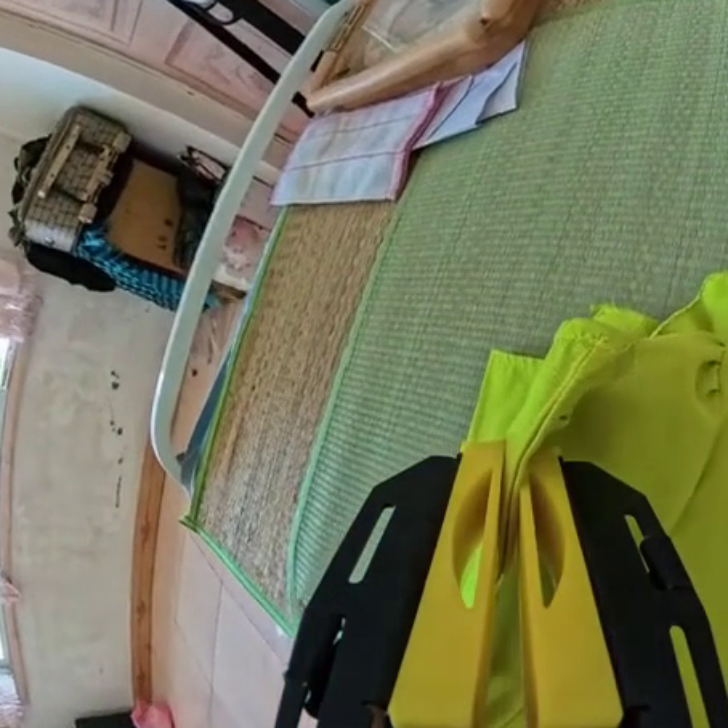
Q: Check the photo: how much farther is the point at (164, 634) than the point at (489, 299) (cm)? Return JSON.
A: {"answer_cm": 241.8}
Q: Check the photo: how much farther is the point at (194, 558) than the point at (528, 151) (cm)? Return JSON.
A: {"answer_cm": 207.0}
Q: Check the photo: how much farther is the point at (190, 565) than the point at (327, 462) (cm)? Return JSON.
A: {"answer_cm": 202.6}
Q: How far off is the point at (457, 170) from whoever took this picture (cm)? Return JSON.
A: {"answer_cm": 53.9}
